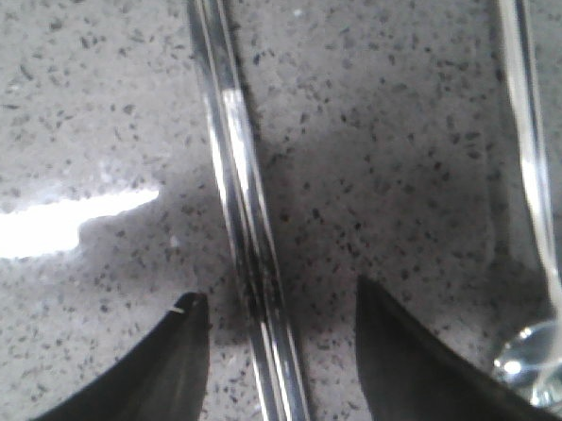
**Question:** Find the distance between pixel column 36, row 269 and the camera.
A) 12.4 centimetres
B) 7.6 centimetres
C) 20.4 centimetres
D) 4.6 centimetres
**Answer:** A) 12.4 centimetres

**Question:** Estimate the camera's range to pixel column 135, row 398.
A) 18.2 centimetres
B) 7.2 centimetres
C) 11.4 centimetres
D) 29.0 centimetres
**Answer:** B) 7.2 centimetres

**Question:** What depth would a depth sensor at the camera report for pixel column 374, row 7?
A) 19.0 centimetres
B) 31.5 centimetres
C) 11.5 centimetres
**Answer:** C) 11.5 centimetres

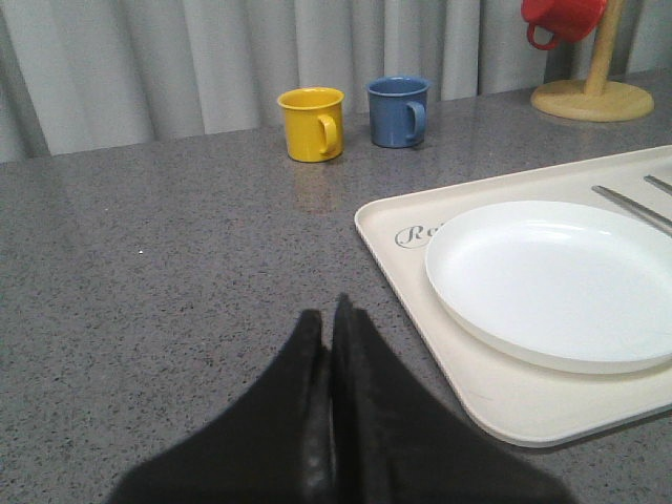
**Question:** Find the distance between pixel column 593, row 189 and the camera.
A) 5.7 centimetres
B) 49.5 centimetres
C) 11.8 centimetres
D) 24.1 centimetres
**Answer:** B) 49.5 centimetres

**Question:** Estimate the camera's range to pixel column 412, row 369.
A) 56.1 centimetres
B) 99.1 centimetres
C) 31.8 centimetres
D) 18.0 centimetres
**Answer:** C) 31.8 centimetres

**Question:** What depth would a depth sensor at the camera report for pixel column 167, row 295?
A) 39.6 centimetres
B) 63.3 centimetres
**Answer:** A) 39.6 centimetres

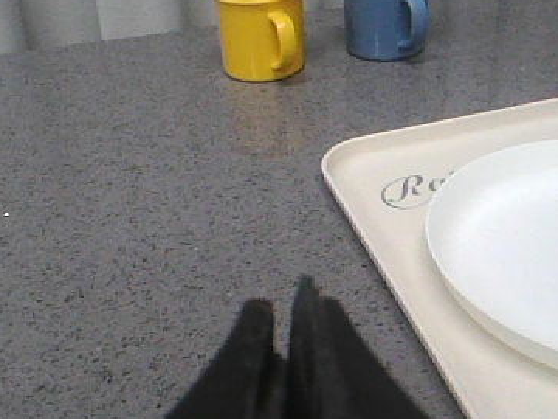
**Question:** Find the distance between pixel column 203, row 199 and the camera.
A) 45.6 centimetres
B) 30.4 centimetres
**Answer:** A) 45.6 centimetres

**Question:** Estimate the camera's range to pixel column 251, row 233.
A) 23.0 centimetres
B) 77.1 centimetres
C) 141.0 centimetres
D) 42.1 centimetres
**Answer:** D) 42.1 centimetres

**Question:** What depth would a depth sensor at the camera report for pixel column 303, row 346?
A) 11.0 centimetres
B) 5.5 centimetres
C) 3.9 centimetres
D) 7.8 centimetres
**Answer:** A) 11.0 centimetres

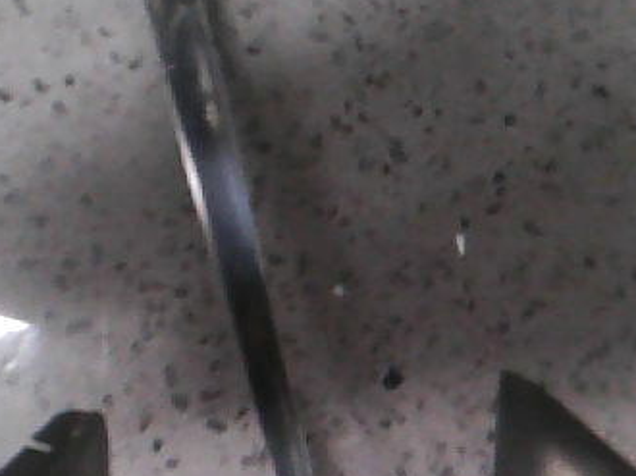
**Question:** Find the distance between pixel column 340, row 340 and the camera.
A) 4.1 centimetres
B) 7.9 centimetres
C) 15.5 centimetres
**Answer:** C) 15.5 centimetres

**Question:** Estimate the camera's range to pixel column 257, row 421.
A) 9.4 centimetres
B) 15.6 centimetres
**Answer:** B) 15.6 centimetres

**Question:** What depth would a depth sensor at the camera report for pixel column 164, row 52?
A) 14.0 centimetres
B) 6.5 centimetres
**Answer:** A) 14.0 centimetres

